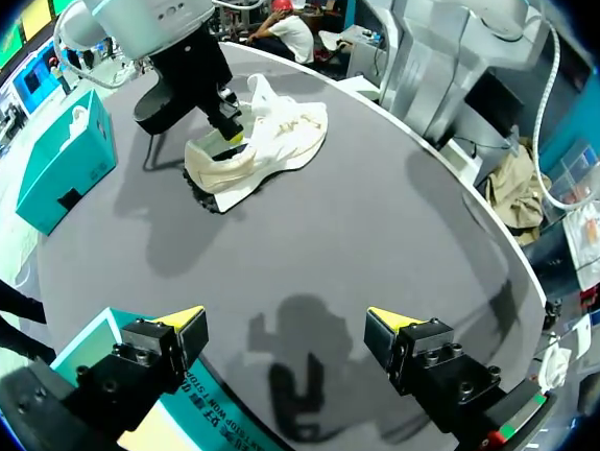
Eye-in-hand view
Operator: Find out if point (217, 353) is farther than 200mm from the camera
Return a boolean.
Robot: True
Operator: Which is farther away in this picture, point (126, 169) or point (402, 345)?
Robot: Point (126, 169) is the more distant one.
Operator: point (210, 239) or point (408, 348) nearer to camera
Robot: Point (408, 348) is closest.
